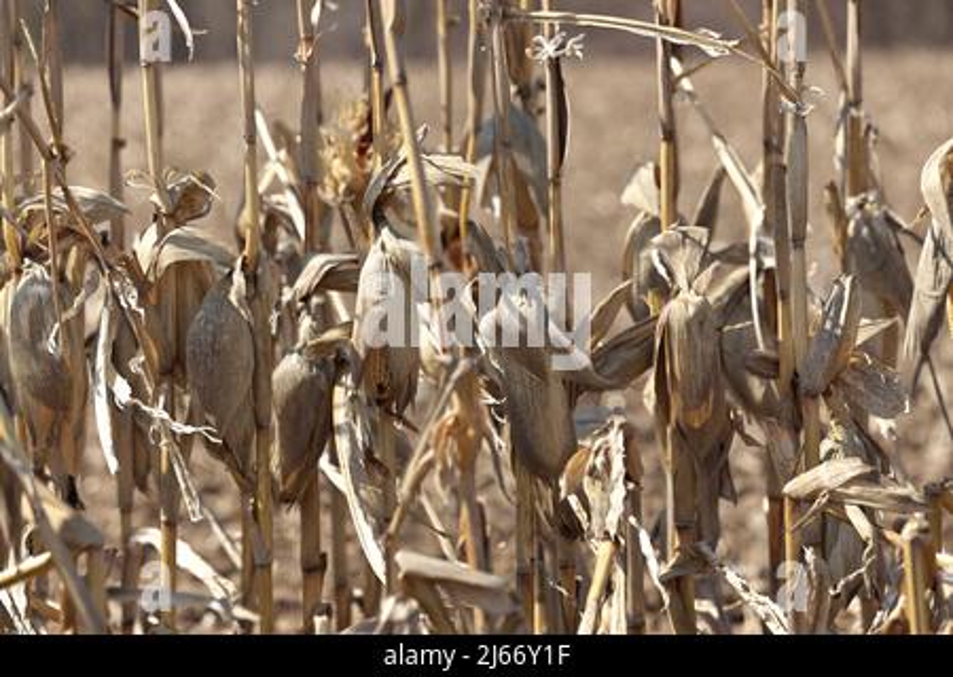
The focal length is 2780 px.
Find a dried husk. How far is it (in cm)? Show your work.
Location: (47, 371)
Edges: (32, 267), (64, 479)
Span in the image = sqrt((64 - 32)**2 + (479 - 267)**2) = 214 px
True span ~ 21.1 cm
Depth = focal length * true span / span in the image = 2780 * 21.1 / 214 = 274.1 cm
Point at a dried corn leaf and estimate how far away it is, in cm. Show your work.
Location: (361, 468)
Edges: (344, 369), (382, 580)
Span in the image = sqrt((382 - 344)**2 + (580 - 369)**2) = 214 px
True span ~ 20.7 cm
Depth = focal length * true span / span in the image = 2780 * 20.7 / 214 = 268.9 cm
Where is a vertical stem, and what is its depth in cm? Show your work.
Location: (680, 532)
Edges: (672, 426), (682, 633)
Span in the image = sqrt((682 - 672)**2 + (633 - 426)**2) = 207 px
True span ~ 21.3 cm
Depth = focal length * true span / span in the image = 2780 * 21.3 / 207 = 286.1 cm
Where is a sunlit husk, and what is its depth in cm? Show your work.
Location: (223, 375)
Edges: (214, 286), (240, 481)
Span in the image = sqrt((240 - 214)**2 + (481 - 286)**2) = 197 px
True span ~ 19.5 cm
Depth = focal length * true span / span in the image = 2780 * 19.5 / 197 = 275.2 cm
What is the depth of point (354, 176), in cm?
301.6
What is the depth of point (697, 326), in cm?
269.4
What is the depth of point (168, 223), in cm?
282.6
